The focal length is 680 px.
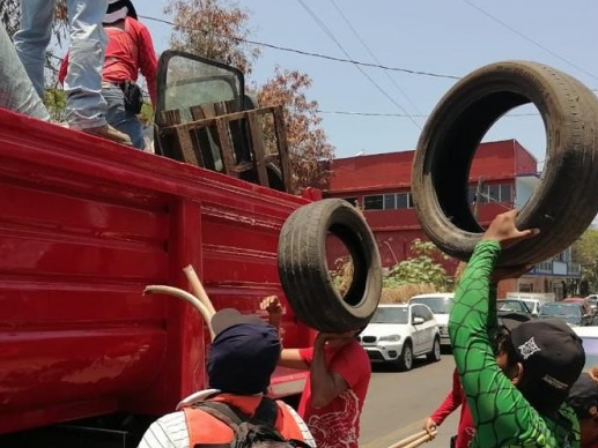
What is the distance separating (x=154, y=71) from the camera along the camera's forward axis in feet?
14.9

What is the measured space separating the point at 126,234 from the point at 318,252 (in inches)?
29.2

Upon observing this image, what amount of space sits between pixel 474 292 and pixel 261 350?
0.66 m

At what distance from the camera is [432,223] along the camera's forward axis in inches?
95.2

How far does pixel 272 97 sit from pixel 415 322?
732cm

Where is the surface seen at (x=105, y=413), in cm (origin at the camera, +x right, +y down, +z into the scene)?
(-79, 77, 272)

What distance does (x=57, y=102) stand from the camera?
9.99 metres

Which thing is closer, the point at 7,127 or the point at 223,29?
the point at 7,127

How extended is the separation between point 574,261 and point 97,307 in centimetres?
6723

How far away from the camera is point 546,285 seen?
49.1 m

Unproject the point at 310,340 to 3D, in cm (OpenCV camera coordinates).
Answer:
(7, 75, 436)

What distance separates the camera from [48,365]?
2206mm

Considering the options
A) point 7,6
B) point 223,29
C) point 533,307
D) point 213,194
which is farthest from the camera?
point 533,307

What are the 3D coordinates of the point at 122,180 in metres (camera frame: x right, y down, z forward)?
(-0.66, -0.16, 2.53)

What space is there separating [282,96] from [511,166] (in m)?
20.1

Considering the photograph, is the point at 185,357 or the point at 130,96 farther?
the point at 130,96

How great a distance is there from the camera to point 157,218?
2803 mm

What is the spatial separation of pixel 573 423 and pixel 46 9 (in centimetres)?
311

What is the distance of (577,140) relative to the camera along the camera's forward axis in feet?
6.47

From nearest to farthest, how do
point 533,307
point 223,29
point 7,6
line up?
point 7,6 → point 223,29 → point 533,307

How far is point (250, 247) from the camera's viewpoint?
3.55 m

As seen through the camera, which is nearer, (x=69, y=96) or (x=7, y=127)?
(x=7, y=127)

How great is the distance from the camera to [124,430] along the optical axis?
2768 millimetres
